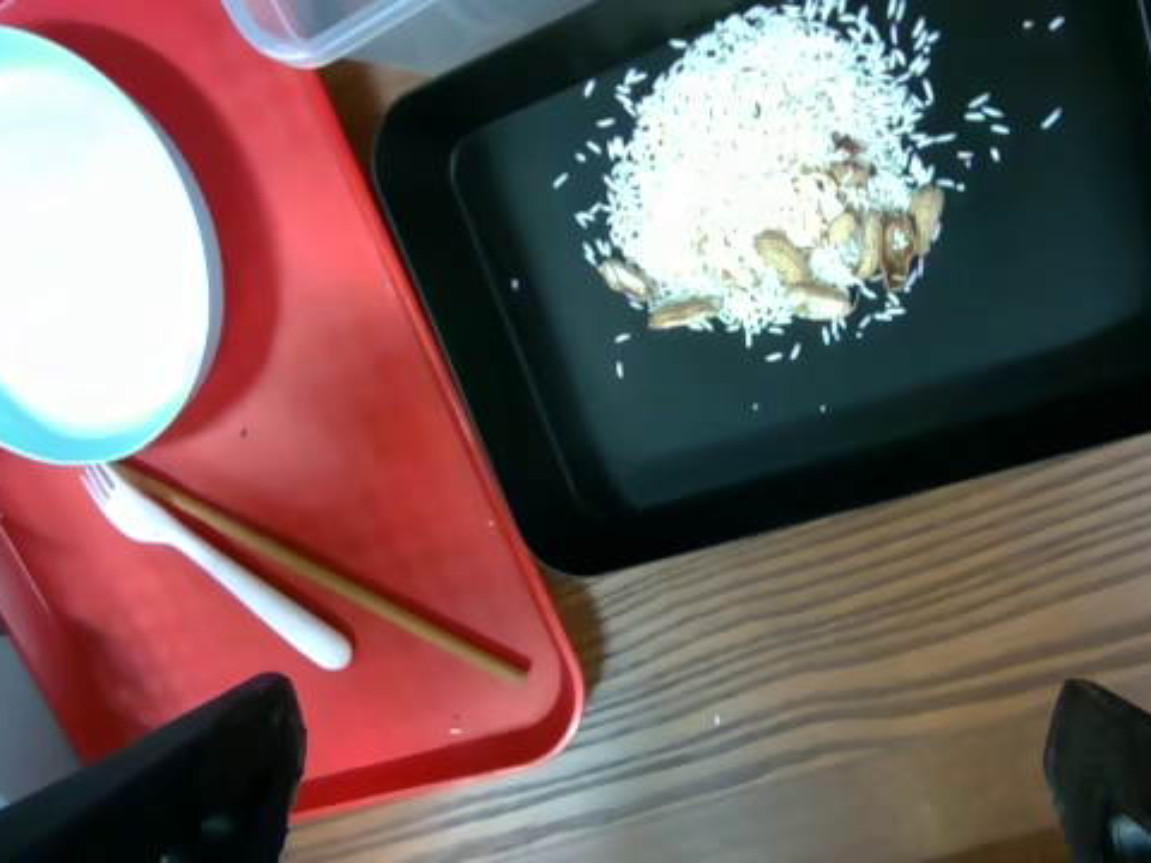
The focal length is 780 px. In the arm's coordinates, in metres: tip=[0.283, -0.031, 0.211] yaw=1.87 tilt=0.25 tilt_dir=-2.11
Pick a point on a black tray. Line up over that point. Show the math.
Black tray: at (1113, 315)
Where the gripper would land: (769, 384)
Error right in the image ≈ 0.121 m
Error up in the image ≈ 0.030 m
Image right, in the arm's axes = (cos(yaw), sin(yaw)) = (cos(1.87), sin(1.87)) = (-0.295, 0.956)
Image up, in the arm's axes = (-sin(yaw), cos(yaw)) = (-0.956, -0.295)
Move = error right × image right + error up × image up = 0.121 × (-0.295, 0.956) + 0.030 × (-0.956, -0.295) = (-0.064, 0.107) m
Goal = tip + move = (0.283, -0.031) + (-0.064, 0.107) = (0.219, 0.076) m
Distance to move = √((-0.064)² + 0.107²) = 0.125 m
Lined up to begin with (within 0.02 m)? 0.125 ≥ 0.02, so no
